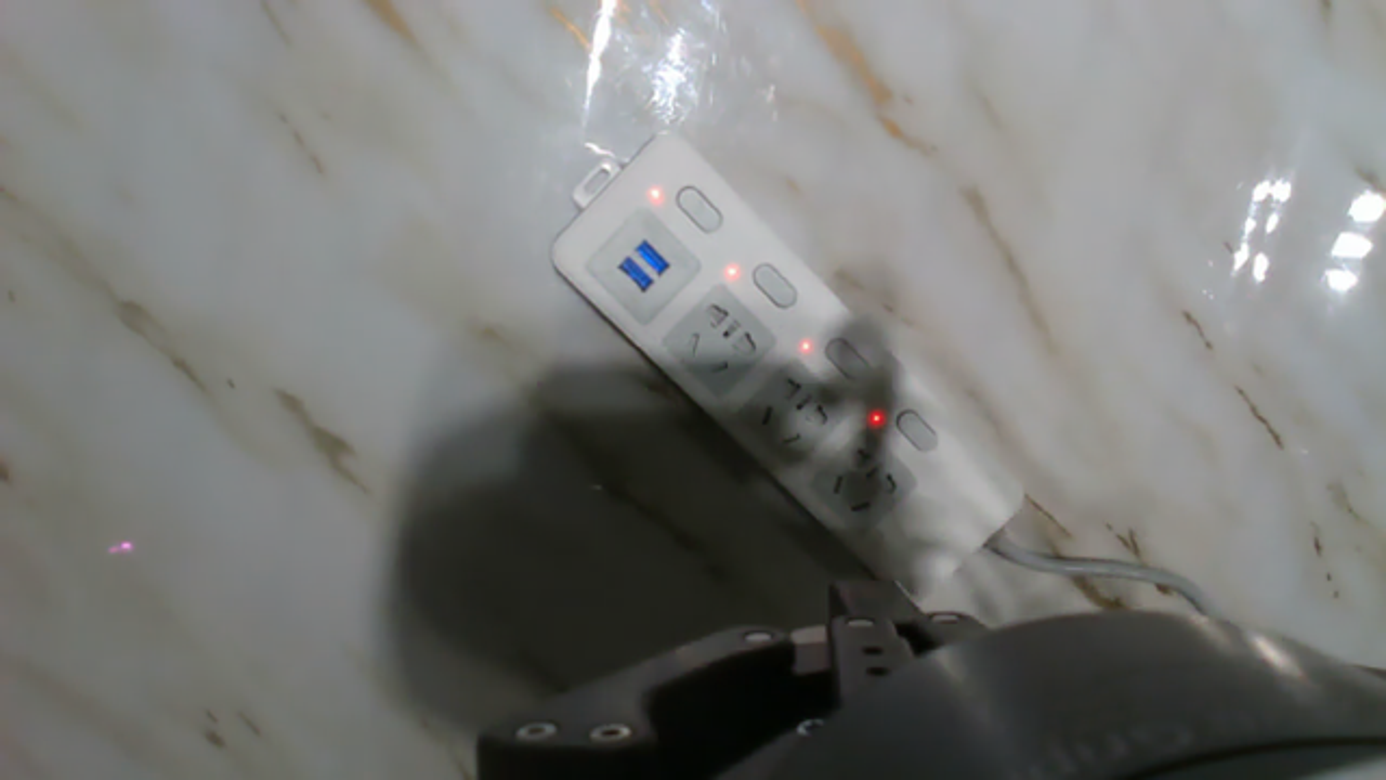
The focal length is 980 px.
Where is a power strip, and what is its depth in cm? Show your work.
Location: (672, 256)
Endpoints: (589, 174), (971, 552)
Apparent size = sqrt((971 - 589)**2 + (552 - 174)**2) = 537 px
Actual size ~ 22.4 cm
Distance from the camera = focal length * actual size / apparent size = 980 * 22.4 / 537 = 40.9 cm
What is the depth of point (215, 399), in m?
0.404
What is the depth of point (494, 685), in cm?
43.8
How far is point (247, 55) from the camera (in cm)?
38.0
